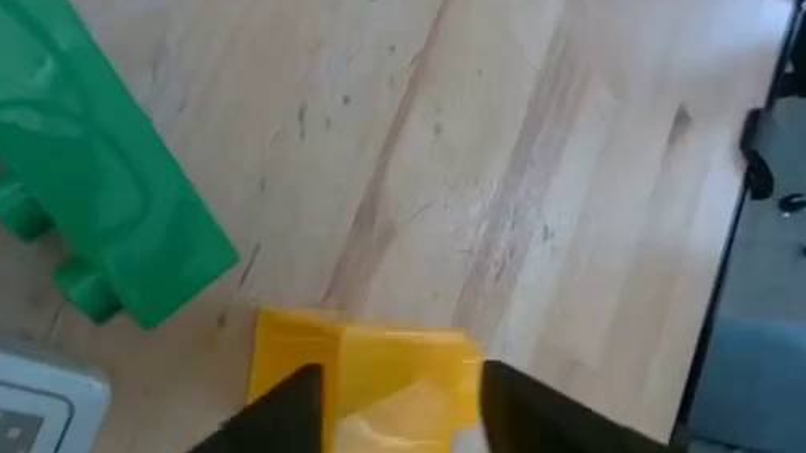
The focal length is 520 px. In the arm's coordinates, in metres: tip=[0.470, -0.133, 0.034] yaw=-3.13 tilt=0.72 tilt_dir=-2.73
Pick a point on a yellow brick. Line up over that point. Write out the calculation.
Yellow brick: pixel (366, 394)
Spot straight below the gripper: (398, 378)
Gap right in the image ≈ -0.011 m
Gap up in the image ≈ -0.001 m
Image right, in the arm's axes = (cos(yaw), sin(yaw)) = (cos(-3.13), sin(-3.13)) = (-1.000, -0.012)
Image up, in the arm's axes = (-sin(yaw), cos(yaw)) = (0.012, -1.000)
Move = gap right * image right + gap up * image up = -0.011 * (-1.000, -0.012) + (-0.001) * (0.012, -1.000) = (0.011, 0.001) m
Target = tip + move = (0.470, -0.133) + (0.011, 0.001) = (0.481, -0.132) m
Length of the move = sqrt(0.011^2 + 0.001^2) = 0.011 m
Lined up already (within 0.02 m)? 0.011 < 0.02, so yes
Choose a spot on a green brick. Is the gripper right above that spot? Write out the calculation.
Green brick: pixel (49, 145)
Spot straight below the gripper: (398, 378)
Gap right in the image ≈ -0.063 m
Gap up in the image ≈ 0.042 m
Image right, in the arm's axes = (cos(yaw), sin(yaw)) = (cos(-3.13), sin(-3.13)) = (-1.000, -0.012)
Image up, in the arm's axes = (-sin(yaw), cos(yaw)) = (0.012, -1.000)
Move = gap right * image right + gap up * image up = -0.063 * (-1.000, -0.012) + 0.042 * (0.012, -1.000) = (0.064, -0.041) m
Target = tip + move = (0.470, -0.133) + (0.064, -0.041) = (0.534, -0.174) m
Length of the move = sqrt(0.064^2 + (-0.041)^2) = 0.076 m
Lined up (within 0.02 m)? 0.076 >= 0.02, so no
